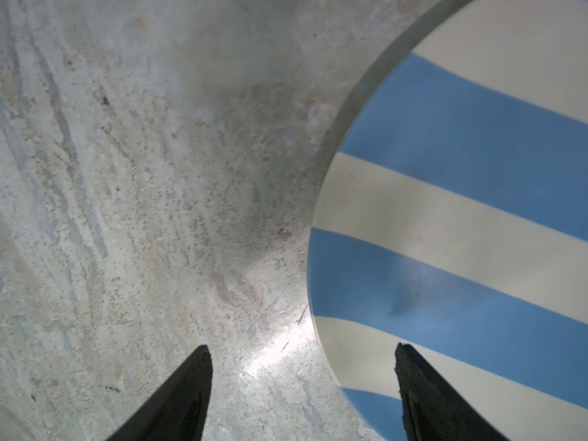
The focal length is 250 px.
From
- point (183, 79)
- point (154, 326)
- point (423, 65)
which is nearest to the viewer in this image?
point (423, 65)

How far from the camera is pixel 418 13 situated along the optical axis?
87mm

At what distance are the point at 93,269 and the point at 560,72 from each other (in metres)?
0.21

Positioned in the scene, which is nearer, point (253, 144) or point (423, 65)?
point (423, 65)

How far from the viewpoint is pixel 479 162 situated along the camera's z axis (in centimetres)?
9.2

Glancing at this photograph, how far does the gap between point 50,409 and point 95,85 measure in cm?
18.8

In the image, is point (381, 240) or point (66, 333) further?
point (66, 333)

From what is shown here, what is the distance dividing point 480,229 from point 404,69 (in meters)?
0.07

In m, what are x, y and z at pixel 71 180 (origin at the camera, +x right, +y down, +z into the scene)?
(-0.106, -0.018, 0.123)

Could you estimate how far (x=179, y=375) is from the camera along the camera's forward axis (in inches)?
3.06

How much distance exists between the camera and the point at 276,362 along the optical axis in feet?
0.43

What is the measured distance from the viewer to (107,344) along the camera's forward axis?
0.14 metres

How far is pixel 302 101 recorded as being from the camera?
0.10m

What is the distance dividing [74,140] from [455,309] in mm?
187

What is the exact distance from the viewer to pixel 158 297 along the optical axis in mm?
131

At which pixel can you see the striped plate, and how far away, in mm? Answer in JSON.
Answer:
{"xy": [493, 229], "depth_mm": 98}

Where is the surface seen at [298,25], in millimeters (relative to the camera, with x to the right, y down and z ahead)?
(2, -69, 93)

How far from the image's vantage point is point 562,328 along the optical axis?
102 millimetres
